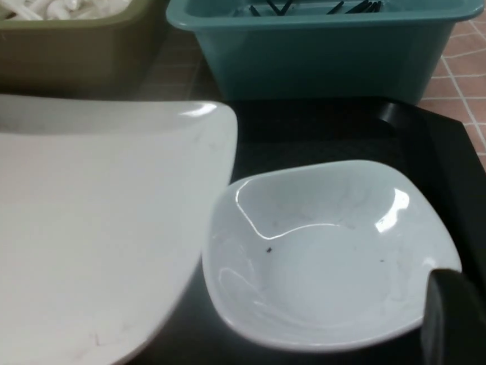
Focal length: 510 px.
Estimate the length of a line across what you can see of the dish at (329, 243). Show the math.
True span: about 13.0 cm
Opposite edges: (205, 276), (451, 239)
Span in pixels = sqrt((451 - 205)^2 + (276 - 239)^2) = 249 px
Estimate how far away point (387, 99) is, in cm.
41.4
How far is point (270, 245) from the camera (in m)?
0.309
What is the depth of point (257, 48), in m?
0.375
